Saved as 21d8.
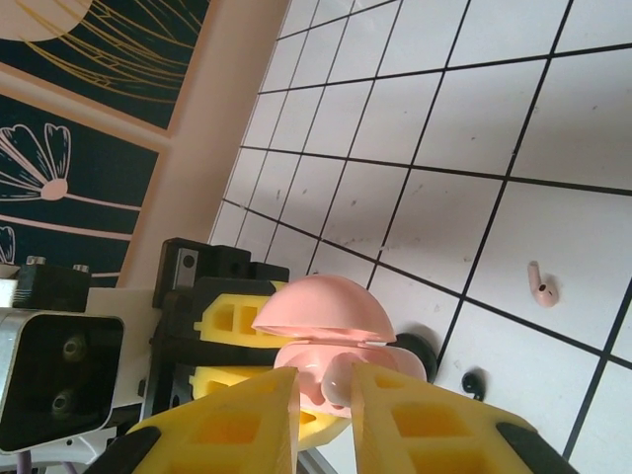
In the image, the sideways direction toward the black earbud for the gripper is right.
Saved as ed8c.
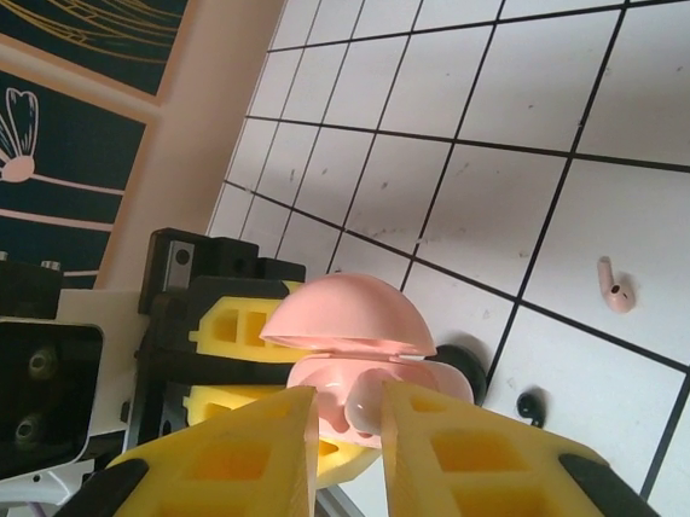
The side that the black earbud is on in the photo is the right.
